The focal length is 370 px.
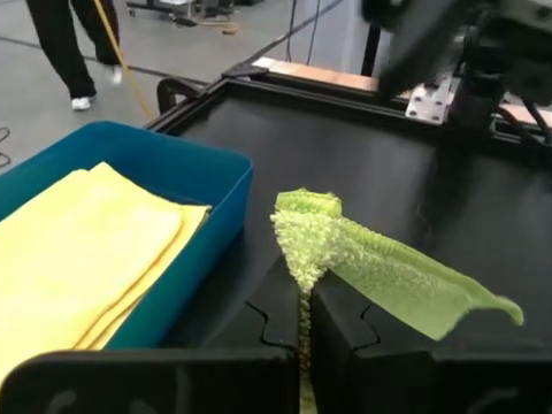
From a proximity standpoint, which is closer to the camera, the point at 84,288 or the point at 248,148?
the point at 84,288

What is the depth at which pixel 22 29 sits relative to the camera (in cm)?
378.5

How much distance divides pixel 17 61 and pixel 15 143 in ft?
4.748

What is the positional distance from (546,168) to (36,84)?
3.291 m

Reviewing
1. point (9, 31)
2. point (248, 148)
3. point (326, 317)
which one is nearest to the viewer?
point (326, 317)

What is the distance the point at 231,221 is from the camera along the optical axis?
31.9 centimetres

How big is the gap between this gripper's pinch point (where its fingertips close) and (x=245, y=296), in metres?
0.203

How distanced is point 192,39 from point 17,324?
386.6cm

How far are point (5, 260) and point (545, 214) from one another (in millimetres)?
510

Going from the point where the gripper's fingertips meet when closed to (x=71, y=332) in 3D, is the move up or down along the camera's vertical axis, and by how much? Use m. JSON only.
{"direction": "down", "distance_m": 0.062}

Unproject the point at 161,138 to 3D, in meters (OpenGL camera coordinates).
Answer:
(-0.112, 0.067, -0.360)

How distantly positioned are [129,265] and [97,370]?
0.270 meters

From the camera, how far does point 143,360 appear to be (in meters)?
0.034

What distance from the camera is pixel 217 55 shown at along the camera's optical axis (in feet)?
10.897

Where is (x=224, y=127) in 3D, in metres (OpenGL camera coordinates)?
(-0.072, 0.112, -0.521)

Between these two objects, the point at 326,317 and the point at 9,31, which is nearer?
the point at 326,317

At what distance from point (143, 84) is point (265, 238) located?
281.4 centimetres

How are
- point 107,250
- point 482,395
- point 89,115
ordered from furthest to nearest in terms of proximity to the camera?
1. point 89,115
2. point 107,250
3. point 482,395

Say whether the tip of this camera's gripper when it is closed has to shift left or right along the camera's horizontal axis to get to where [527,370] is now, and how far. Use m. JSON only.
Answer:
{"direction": "right", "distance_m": 0.018}

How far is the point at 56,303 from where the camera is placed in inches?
10.10

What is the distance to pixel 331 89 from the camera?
599 millimetres

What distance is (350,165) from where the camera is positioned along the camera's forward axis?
459mm

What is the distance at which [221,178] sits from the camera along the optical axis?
0.354 meters

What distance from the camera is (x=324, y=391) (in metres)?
0.077

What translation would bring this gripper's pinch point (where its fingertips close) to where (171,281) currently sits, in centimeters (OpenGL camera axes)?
(-7.6, -3.0, -13.7)

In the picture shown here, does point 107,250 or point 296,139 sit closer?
point 107,250

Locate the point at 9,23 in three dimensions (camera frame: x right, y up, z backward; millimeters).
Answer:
(-2883, 1987, -3912)
